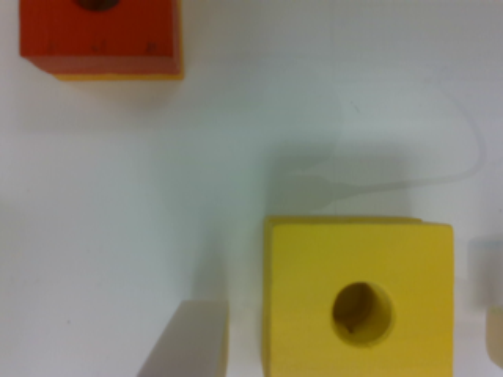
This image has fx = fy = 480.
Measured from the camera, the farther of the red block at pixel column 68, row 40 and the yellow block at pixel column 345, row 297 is the yellow block.
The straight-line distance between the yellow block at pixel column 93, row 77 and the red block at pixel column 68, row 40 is 1.0 in.
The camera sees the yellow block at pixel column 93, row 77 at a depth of 6.0 in.
